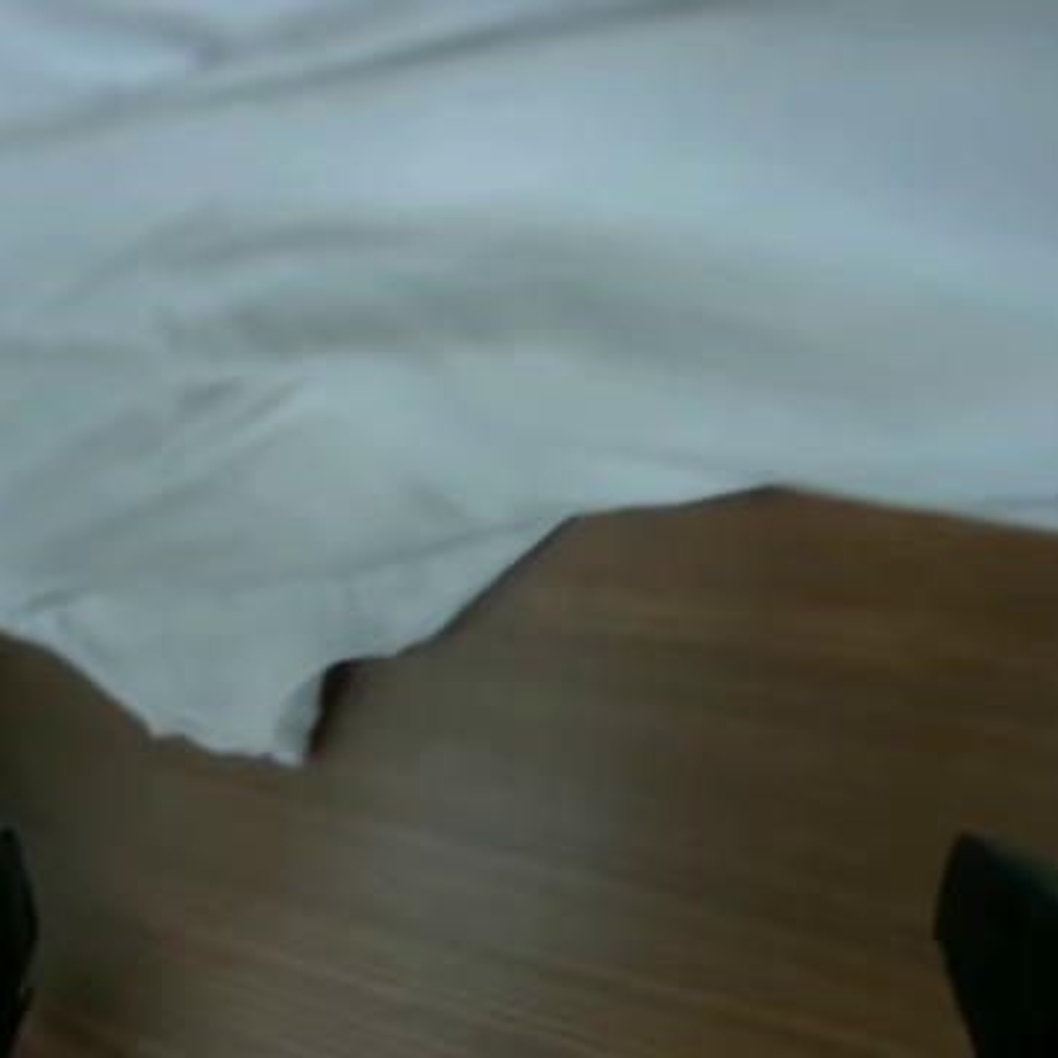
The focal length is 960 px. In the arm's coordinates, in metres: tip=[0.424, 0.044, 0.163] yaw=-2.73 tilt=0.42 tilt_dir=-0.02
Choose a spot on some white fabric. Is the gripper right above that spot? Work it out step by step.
White fabric: pixel (198, 304)
Where the gripper would land: (759, 506)
Error right in the picture: about -0.183 m
Error up in the picture: about 0.049 m
Picture right, in the arm's axes = (cos(yaw), sin(yaw)) = (cos(-2.73), sin(-2.73)) = (-0.916, -0.400)
Picture up, in the arm's axes = (-sin(yaw), cos(yaw)) = (0.400, -0.916)
Move = error right * picture right + error up * picture up = -0.183 * (-0.916, -0.400) + 0.049 * (0.400, -0.916) = (0.187, 0.028) m
New position = tip + move = (0.424, 0.044) + (0.187, 0.028) = (0.611, 0.072) m
Length of the move = sqrt(0.187^2 + 0.028^2) = 0.189 m
Lined up (within 0.02 m)? 0.189 >= 0.02, so no
